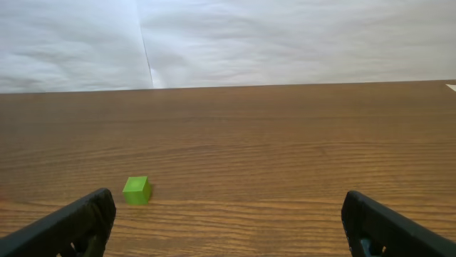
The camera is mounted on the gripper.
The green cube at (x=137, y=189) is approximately 4 centimetres in width.
